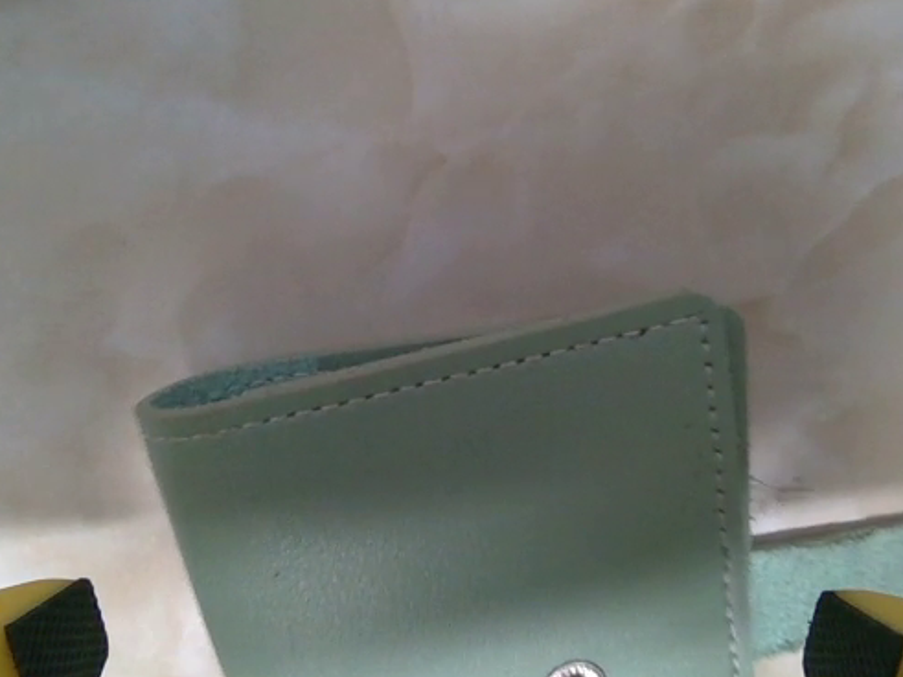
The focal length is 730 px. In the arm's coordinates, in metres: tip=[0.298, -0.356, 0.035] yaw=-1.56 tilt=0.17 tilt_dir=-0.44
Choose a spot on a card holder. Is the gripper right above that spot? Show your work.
Card holder: at (480, 554)
Where the gripper would land: (454, 612)
Gap right in the picture ≈ 0.003 m
Gap up in the picture ≈ 0.009 m
Picture right, in the arm's axes = (cos(yaw), sin(yaw)) = (cos(-1.56), sin(-1.56)) = (0.011, -1.000)
Picture up, in the arm's axes = (-sin(yaw), cos(yaw)) = (1.000, 0.011)
Move = gap right * picture right + gap up * picture up = 0.003 * (0.011, -1.000) + 0.009 * (1.000, 0.011) = (0.009, -0.003) m
New position = tip + move = (0.298, -0.356) + (0.009, -0.003) = (0.307, -0.359) m
Distance to move = sqrt(0.009^2 + (-0.003)^2) = 0.009 m
Lined up (within 0.02 m)? 0.009 < 0.02, so yes
